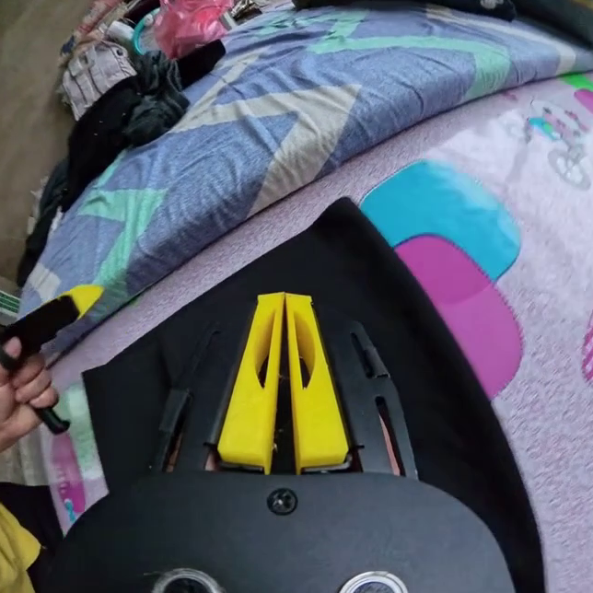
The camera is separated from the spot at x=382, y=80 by 8.8 inches.
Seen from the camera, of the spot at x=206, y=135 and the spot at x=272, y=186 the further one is the spot at x=206, y=135.
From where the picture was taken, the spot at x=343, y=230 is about 8.7 inches away.
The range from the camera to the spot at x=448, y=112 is 9.2 inches.
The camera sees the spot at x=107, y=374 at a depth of 10.1 inches.
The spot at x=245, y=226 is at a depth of 10.7 inches.
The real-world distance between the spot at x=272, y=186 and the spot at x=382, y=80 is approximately 7.2 inches.
